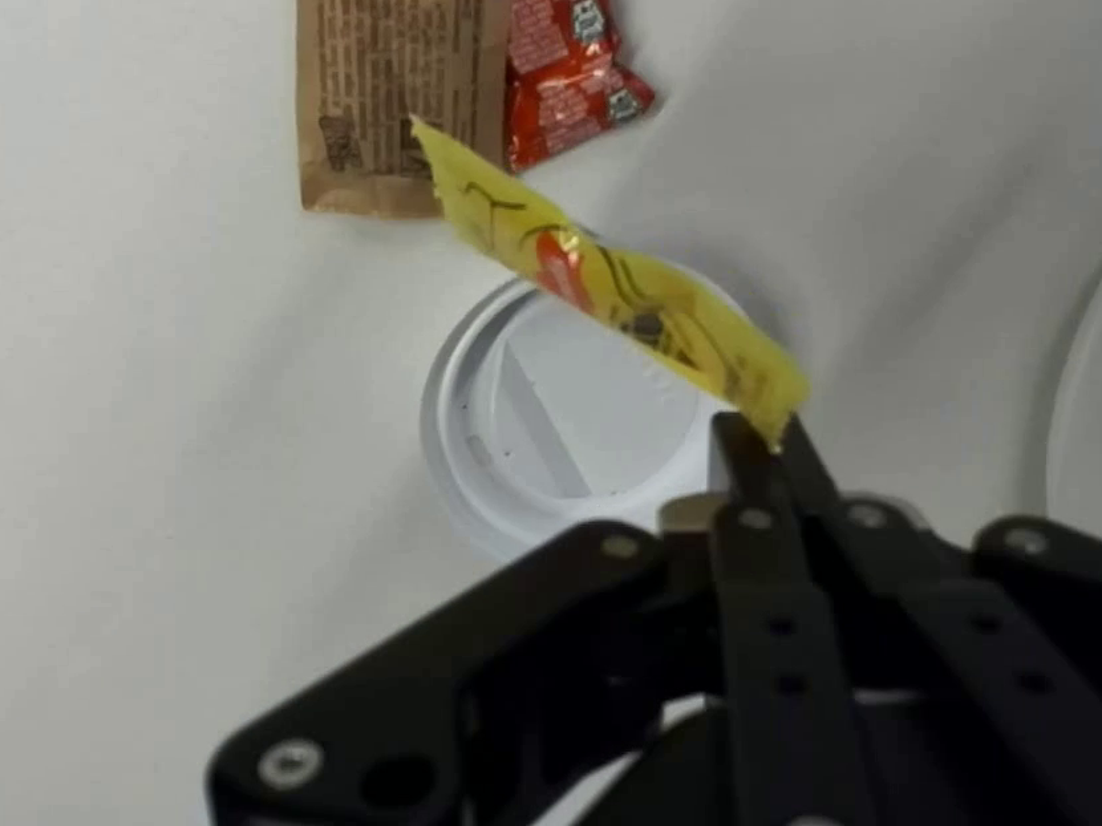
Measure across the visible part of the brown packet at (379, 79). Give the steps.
Physical size ≈ 4.8 cm
Edge pixels: (296, 75), (503, 85)
Apparent size = √((503 - 296)² + (85 - 75)²) = 207 px
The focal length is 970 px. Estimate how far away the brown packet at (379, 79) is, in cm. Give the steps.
Depth = focal length × physical size / apparent size = 970 × 4.8 / 207 = 22.5 cm
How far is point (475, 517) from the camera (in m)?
0.262
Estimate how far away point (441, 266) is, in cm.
25.1
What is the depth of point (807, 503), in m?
0.135
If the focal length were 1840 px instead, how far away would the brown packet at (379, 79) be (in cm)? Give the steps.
Depth = focal length × physical size / apparent size = 1840 × 4.8 / 207 = 42.7 cm
